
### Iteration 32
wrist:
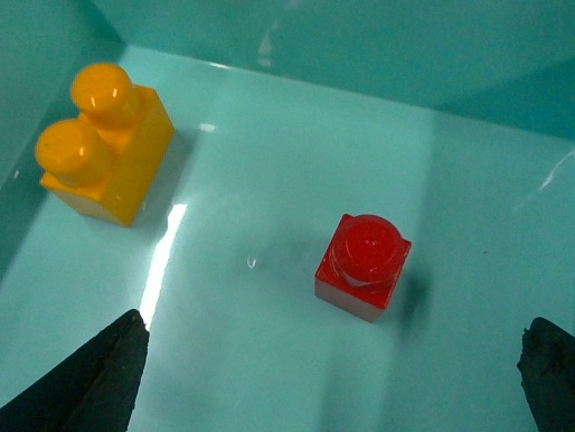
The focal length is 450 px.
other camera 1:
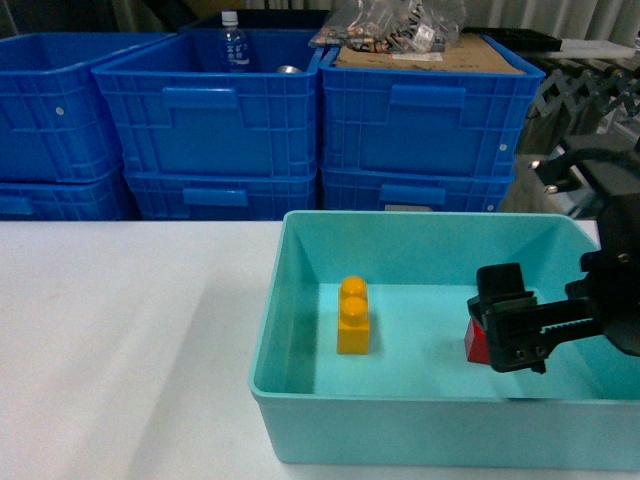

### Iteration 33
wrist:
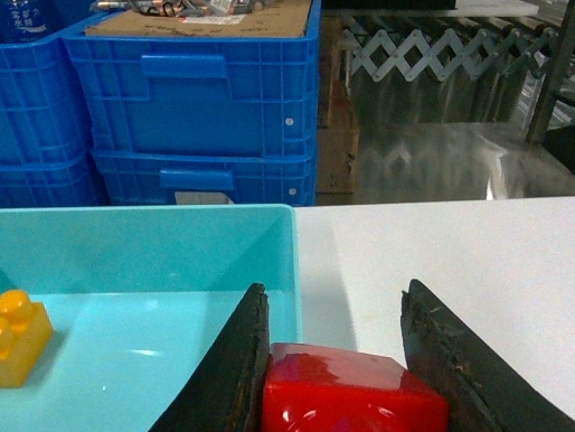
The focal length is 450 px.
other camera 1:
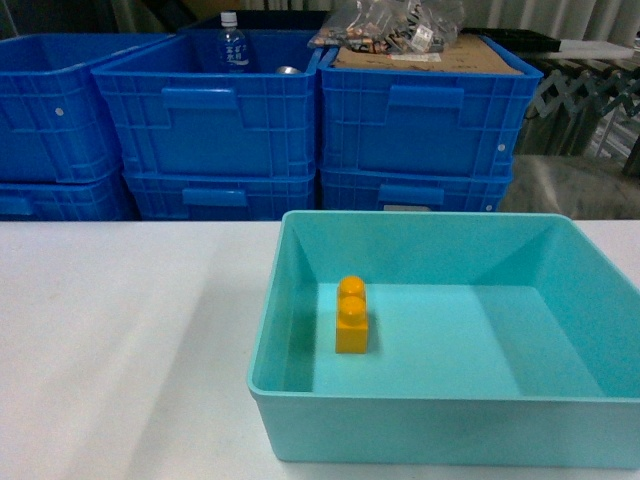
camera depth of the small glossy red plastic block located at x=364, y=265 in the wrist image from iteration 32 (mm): 162
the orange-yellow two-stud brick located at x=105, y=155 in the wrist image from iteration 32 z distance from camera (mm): 197
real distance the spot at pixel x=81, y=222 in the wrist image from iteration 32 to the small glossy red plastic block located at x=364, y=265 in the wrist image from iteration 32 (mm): 155
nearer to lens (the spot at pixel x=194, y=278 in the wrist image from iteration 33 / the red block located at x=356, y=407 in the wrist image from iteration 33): red block located at x=356, y=407 in the wrist image from iteration 33
